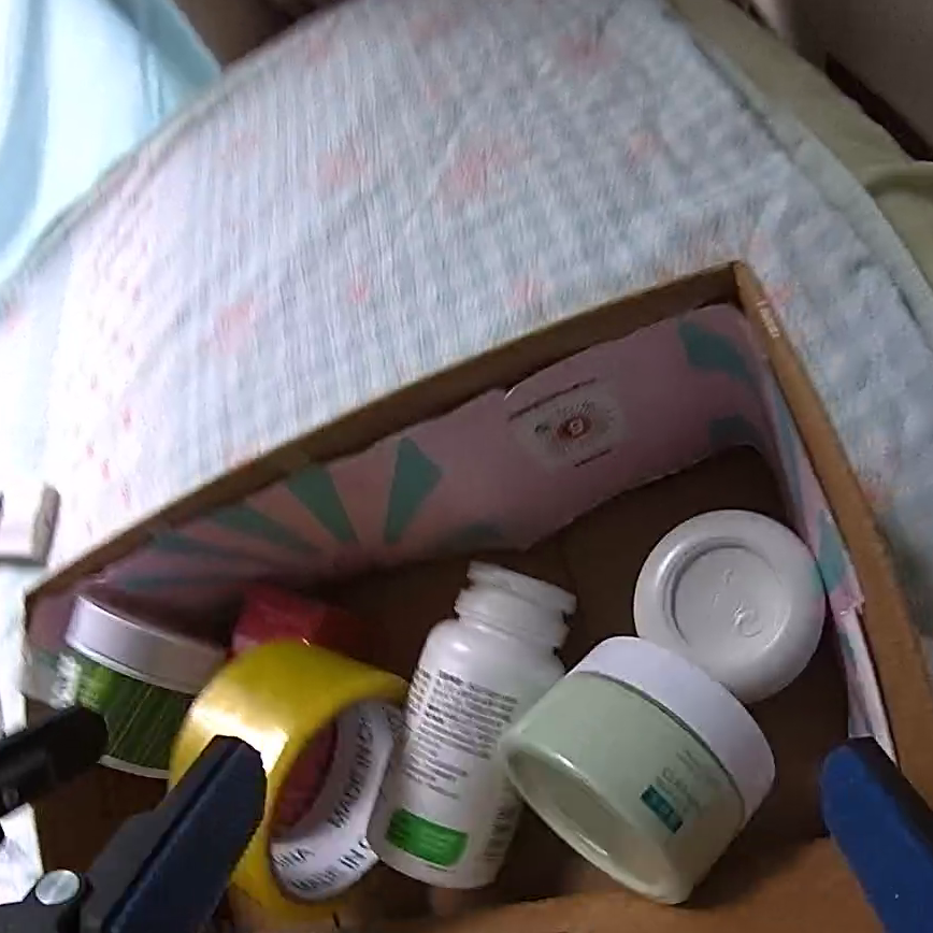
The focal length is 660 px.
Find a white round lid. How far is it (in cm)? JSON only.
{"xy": [728, 602], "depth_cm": 17.4}
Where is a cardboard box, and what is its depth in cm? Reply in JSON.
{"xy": [851, 511], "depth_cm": 12.0}
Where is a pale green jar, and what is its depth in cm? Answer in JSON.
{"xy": [642, 769], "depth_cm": 15.3}
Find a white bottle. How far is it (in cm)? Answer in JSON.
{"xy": [470, 747], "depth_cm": 19.5}
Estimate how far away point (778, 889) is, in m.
0.154
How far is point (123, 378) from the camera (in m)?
0.396
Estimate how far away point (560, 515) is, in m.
0.231
